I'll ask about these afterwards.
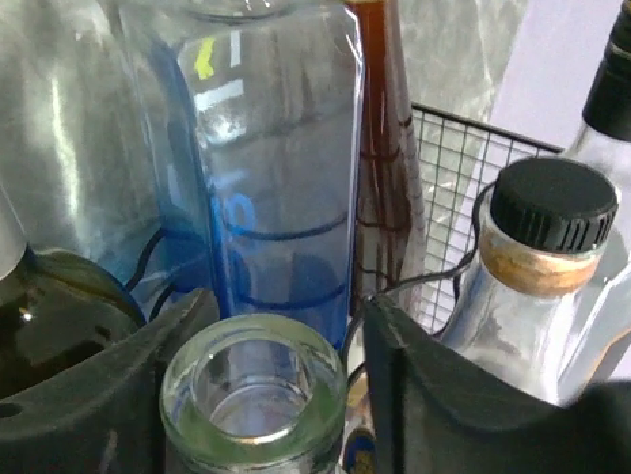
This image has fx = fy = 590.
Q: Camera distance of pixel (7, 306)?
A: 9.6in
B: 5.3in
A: B
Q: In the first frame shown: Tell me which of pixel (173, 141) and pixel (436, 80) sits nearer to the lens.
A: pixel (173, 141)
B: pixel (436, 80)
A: A
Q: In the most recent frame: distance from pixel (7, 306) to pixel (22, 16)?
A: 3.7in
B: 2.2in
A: A
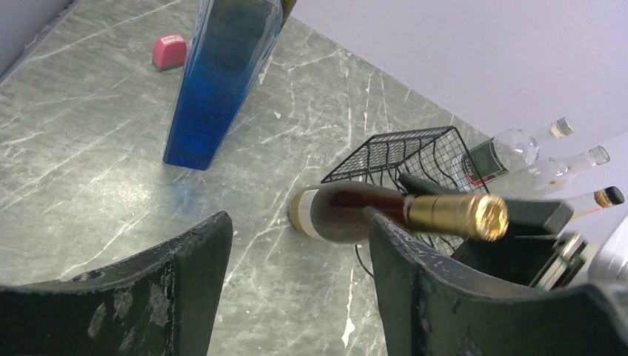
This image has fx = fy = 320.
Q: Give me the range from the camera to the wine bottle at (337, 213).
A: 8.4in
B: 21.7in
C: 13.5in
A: C
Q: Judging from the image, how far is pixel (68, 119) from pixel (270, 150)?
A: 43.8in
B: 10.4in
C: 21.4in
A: B
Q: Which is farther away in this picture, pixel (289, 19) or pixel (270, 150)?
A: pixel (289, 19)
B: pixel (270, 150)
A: A
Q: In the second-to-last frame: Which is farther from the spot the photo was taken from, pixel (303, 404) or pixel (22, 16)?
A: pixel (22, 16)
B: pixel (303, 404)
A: A
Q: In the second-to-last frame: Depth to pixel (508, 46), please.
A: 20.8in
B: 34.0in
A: A
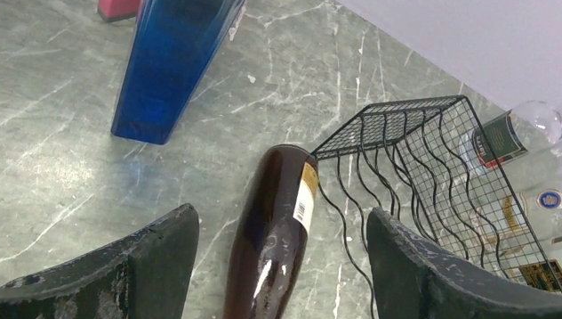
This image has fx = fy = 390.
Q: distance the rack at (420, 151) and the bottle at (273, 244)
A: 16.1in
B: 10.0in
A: A
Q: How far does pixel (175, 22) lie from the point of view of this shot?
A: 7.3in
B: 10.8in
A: B
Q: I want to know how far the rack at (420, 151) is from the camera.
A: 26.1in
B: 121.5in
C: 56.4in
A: A
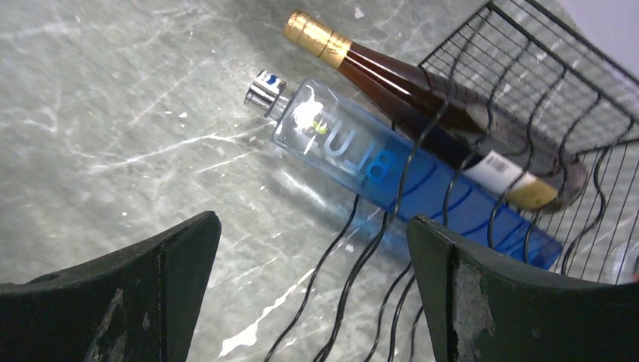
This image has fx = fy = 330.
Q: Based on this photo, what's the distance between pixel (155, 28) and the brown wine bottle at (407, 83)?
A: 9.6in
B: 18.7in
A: A
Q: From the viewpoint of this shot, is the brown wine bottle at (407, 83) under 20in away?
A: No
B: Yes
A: B
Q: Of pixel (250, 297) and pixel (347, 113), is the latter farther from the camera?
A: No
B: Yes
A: A
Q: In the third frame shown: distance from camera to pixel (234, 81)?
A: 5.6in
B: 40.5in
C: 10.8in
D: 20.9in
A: D
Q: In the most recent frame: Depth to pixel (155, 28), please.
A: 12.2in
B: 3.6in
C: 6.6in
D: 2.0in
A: A
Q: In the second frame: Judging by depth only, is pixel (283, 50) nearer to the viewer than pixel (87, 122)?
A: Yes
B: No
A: B
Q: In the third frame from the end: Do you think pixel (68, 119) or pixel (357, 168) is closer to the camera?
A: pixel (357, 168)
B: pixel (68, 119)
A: B
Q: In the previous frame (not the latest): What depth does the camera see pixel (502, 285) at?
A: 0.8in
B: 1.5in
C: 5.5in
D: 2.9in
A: D
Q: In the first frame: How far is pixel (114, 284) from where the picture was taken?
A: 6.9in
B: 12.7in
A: A
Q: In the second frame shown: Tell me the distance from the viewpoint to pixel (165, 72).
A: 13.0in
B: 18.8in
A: B
